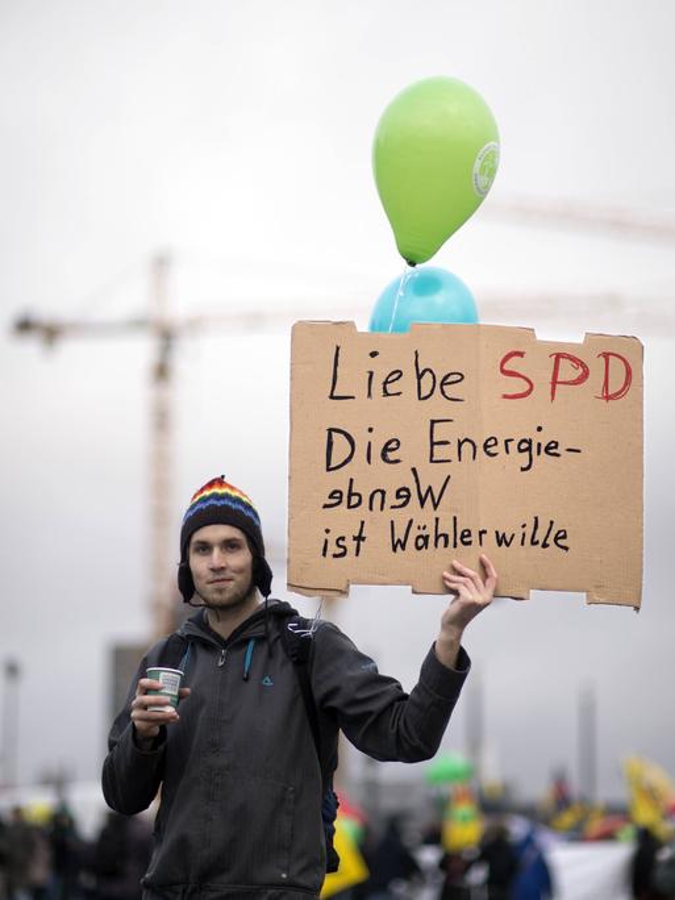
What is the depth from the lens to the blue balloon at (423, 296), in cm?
489.5
